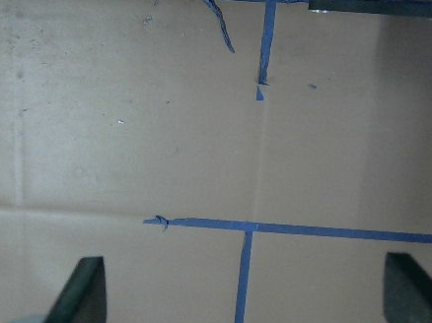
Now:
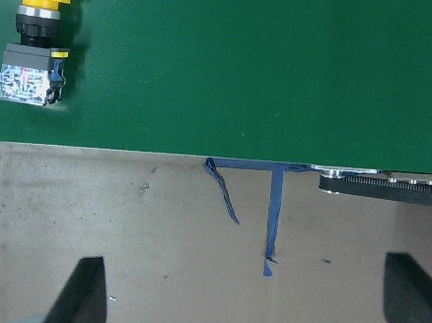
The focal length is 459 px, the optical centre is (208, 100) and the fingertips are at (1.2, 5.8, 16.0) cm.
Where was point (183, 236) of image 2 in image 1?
[184, 65]
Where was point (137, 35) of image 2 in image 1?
out of view
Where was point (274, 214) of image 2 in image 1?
[267, 42]
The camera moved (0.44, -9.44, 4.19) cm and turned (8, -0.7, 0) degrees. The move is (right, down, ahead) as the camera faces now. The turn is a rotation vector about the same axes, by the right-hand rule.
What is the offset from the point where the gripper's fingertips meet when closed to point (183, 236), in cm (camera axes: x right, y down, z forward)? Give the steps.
Match in image 1: (184, 65)
Lens distortion: small
With the camera's turn undone = (184, 65) rotated by (-8, 0.7, 0) degrees = (190, 129)
Disparity in y = 129 - 236 = -107 px
Pixels from centre = 129 - 100 = 29 px
Depth = (focal length × move down - pixels from centre × move ahead) / disparity = (459 × (-9.44) - 29 × 4.19) / (-107) = (-4332.96 - 121.51) / (-107) = -4454.47 / (-107) = 41.6 cm
Right of the camera = (x - centre x) × depth / focal length = (183 - 208) × 41.6 / 459 = -2.3 cm
Down from the camera = (y - centre y) × depth / focal length = (236 - 100) × 41.6 / 459 = 12.3 cm
Offset = (right, down, depth) - fingertips = (-2.3, 12.3, 41.6) - (1.2, 5.8, 16.0) = (-3.5, 6.5, 25.6) cm
Would closing now pinch that exact spot? no
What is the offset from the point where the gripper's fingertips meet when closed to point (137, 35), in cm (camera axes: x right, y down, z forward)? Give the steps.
Match in image 1: out of view, so can't triangulate
Estimated depth ≈ 33.5 cm
Right of the camera = (x - centre x) × depth / focal length = (137 - 208) × 33.5 / 459 = -5.2 cm
Down from the camera = (y - centre y) × depth / focal length = (35 - 100) × 33.5 / 459 = -4.7 cm
Offset = (right, down, depth) - fingertips = (-5.2, -4.7, 33.5) - (1.2, 5.8, 16.0) = (-6.4, -10.5, 17.5) cm
Would closing now pinch that exact spot? no
